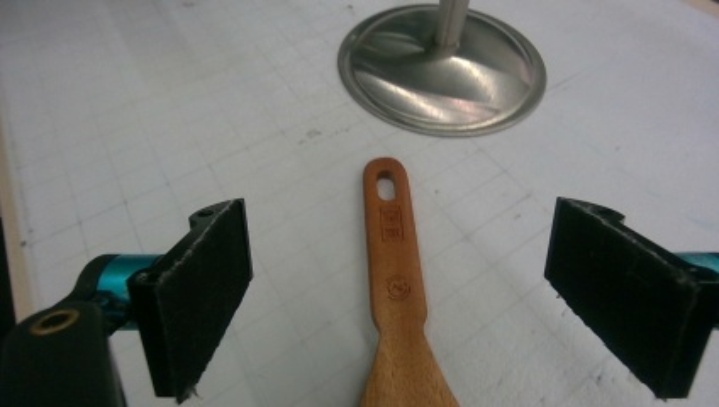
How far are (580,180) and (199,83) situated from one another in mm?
251

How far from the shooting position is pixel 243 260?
94 mm

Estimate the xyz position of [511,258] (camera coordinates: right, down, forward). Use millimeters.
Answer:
(76, 28, 183)

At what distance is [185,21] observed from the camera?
29.7 cm

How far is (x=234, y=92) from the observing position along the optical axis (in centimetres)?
24.9

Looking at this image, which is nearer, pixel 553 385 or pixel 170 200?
pixel 553 385

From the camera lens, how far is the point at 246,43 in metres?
0.28

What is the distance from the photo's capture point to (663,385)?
0.07m

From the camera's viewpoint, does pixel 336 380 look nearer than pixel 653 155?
Yes

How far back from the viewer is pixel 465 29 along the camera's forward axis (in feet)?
0.91

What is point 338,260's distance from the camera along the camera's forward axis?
18.2 centimetres

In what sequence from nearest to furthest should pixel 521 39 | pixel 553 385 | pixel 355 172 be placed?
pixel 553 385, pixel 355 172, pixel 521 39

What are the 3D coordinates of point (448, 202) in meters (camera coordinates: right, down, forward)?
(0.049, 0.000, 0.201)

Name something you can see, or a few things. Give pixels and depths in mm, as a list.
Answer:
- handle [394, 262]: 175 mm

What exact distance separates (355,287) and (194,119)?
0.497 ft

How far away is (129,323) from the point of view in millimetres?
61

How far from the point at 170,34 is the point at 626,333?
33.3 cm

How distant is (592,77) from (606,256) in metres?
0.24
